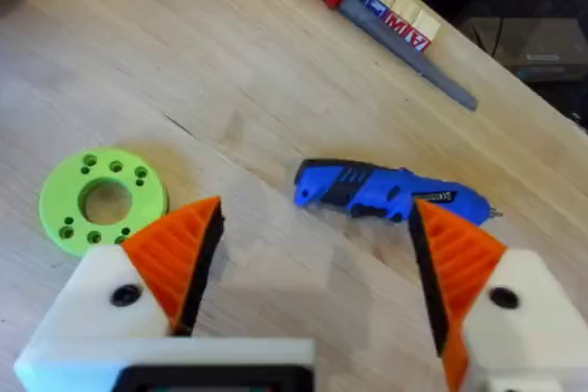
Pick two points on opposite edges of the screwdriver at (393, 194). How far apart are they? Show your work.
Real size ≈ 4.9 cm
Edge pixels: (390, 221), (397, 168)
Apparent size = √((397 − 390)² + (221 − 168)²) = 53 px
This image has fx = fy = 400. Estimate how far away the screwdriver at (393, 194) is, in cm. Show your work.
Distance from the camera = focal length × real size ÷ apparent size = 400 × 4.9 ÷ 53 = 37.0 cm
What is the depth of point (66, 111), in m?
0.332
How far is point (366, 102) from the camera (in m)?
0.433
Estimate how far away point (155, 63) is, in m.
0.367
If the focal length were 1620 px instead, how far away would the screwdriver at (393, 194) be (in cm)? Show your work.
Distance from the camera = focal length × real size ÷ apparent size = 1620 × 4.9 ÷ 53 = 149.8 cm
